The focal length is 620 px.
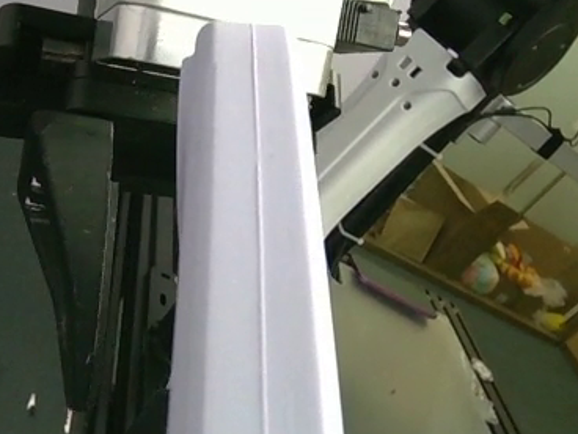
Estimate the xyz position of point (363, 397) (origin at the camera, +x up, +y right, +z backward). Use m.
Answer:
(-0.197, 0.080, -0.690)

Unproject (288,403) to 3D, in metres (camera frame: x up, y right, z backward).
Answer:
(-0.018, 0.000, -0.060)

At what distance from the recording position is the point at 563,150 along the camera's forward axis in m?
0.82

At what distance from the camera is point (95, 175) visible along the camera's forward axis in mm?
153

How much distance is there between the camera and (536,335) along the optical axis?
372.8 cm

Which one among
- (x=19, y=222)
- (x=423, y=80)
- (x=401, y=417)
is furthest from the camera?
(x=401, y=417)

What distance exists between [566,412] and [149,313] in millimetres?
3083

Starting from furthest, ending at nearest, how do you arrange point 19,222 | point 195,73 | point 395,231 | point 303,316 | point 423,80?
point 395,231 → point 19,222 → point 423,80 → point 195,73 → point 303,316

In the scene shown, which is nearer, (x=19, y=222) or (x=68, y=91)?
(x=68, y=91)

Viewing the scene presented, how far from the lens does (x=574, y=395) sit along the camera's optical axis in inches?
132.50

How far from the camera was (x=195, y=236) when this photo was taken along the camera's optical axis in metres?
0.07

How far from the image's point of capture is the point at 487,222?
3.31 metres

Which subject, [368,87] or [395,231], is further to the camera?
[395,231]

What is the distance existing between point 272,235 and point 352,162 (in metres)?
0.37

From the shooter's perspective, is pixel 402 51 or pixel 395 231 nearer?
pixel 402 51

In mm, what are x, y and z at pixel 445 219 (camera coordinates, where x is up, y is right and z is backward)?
(-11, 792, -3261)

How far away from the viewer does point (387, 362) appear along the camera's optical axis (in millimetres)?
778

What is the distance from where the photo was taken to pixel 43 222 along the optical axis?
184mm

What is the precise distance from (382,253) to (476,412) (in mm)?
2500

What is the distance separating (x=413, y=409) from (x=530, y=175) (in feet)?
8.83

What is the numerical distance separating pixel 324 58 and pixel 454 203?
3.20 metres

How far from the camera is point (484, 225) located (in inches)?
130.58

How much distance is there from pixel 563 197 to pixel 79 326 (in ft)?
11.37
